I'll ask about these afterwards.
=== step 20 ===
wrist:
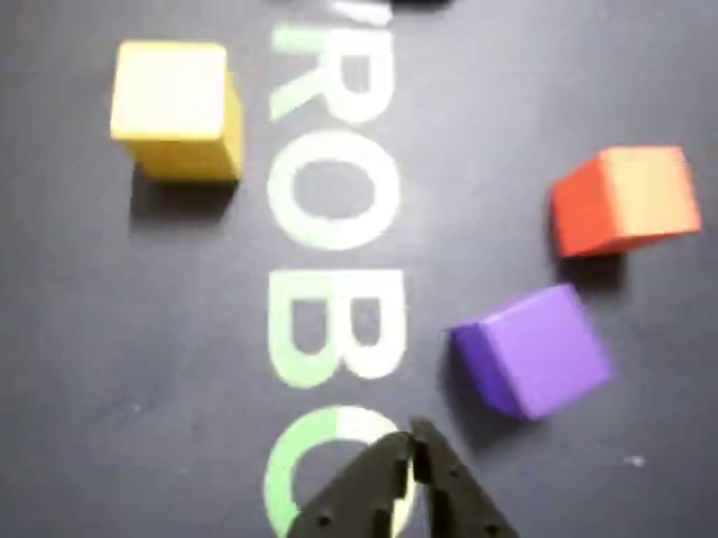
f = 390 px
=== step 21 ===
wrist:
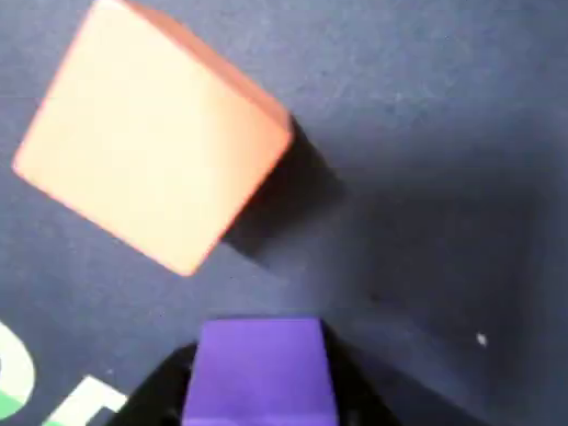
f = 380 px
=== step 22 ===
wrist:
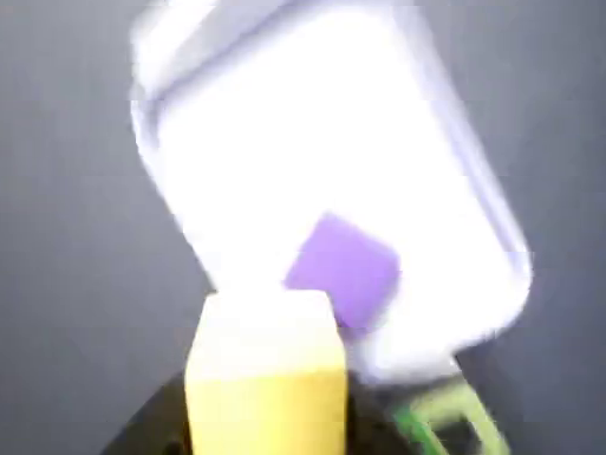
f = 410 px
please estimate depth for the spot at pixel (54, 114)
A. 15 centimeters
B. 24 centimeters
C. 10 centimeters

A

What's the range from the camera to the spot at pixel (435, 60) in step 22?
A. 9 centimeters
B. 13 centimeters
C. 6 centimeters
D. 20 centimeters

B

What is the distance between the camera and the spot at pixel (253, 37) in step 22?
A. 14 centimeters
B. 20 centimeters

A

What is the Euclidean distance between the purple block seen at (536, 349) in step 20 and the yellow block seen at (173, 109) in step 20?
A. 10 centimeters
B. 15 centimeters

A

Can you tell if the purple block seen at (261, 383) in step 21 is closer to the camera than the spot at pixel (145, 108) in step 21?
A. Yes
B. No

B

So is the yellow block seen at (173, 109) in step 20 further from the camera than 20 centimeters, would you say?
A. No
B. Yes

A

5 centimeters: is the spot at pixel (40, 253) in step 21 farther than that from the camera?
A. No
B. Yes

B

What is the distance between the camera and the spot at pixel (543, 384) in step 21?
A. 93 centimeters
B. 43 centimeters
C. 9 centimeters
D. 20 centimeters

C

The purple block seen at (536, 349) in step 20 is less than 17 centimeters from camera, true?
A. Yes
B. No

A

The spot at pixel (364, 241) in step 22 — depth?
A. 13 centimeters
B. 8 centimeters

A

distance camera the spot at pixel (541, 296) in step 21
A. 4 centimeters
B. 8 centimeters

B

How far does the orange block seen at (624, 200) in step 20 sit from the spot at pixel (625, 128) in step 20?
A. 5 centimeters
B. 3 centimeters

A

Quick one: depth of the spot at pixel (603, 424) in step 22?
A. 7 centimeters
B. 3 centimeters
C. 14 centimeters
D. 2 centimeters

C

